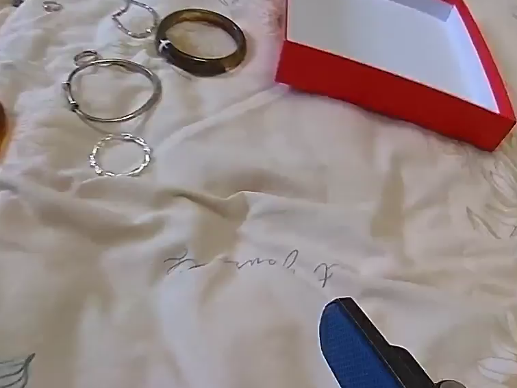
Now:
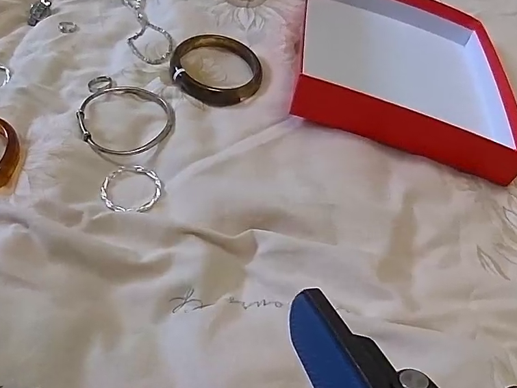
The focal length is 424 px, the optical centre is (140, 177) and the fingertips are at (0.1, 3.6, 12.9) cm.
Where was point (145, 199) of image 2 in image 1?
[134, 164]
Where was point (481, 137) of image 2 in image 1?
[466, 102]
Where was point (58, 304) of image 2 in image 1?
[50, 269]
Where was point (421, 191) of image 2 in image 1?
[409, 155]
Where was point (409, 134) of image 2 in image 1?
[395, 100]
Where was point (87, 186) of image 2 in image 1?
[76, 153]
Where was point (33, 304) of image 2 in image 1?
[24, 270]
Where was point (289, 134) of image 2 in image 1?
[277, 101]
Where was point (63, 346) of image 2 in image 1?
[56, 312]
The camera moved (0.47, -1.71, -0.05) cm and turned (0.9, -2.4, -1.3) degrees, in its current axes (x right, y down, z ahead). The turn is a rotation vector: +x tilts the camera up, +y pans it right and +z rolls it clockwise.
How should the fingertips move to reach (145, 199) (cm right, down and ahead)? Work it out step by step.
Same point in image 1: (134, 164)
Lens distortion: small
Without the rotation = (134, 164) rotated by (-0.9, 2.4, 1.3) degrees = (152, 171)
Shift in y = 171 - 199 = -28 px
Pixels from centre = 171 - 177 = -6 px
Depth = (focal length · move down - pixels from centre · move ahead) / shift = (424 · (-1.71) - (-6) · (-0.05)) / (-28) = (-725.04 - 0.3) / (-28) = -725.34 / (-28) = 25.9 cm
Right of the camera = (x - centre x) · depth / focal length = (145 - 140) · 25.9 / 424 = 0.3 cm
Down from the camera = (y - centre y) · depth / focal length = (199 - 177) · 25.9 / 424 = 1.3 cm
From the fingertips = (right, down, depth) - fingertips = (0.3, 1.3, 25.9) - (0.1, 3.6, 12.9) = (0.2, -2.3, 13.0) cm
If I closed now, would that point be between the fingertips? no
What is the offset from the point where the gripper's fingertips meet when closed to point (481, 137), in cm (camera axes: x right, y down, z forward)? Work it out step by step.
Same point in image 1: (466, 102)
Lens distortion: too large to triangulate
Estimated depth ≈ 22.9 cm
Right of the camera ≈ 24.3 cm
Down from the camera ≈ -2.8 cm
From the fingertips = (right, down, depth) - fingertips = (24.3, -2.8, 22.9) - (0.1, 3.6, 12.9) = (24.2, -6.4, 10.0) cm
If I closed now, would that point be between the fingertips? no
